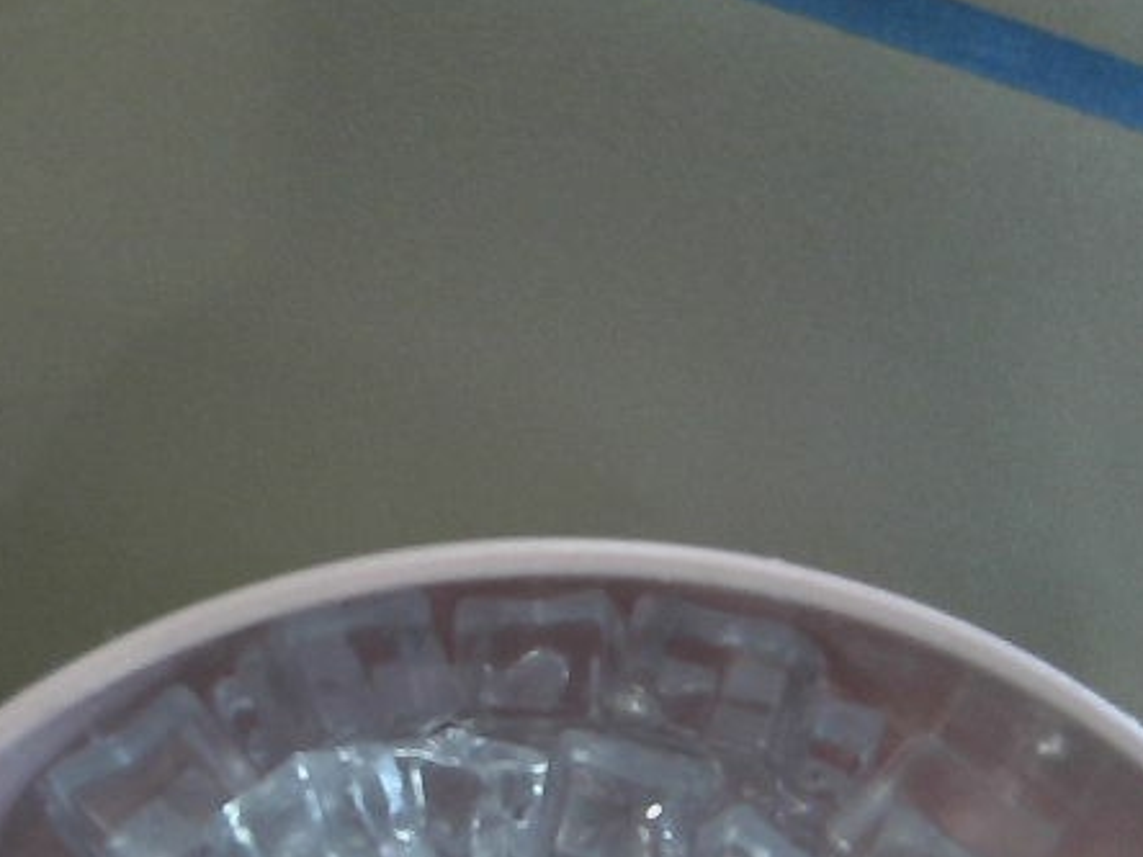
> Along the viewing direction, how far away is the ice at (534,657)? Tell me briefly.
From the viewpoint of this photo, the ice at (534,657) is 17.4 cm away.
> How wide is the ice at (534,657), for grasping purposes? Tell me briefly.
The breadth of the ice at (534,657) is about 2.3 cm.
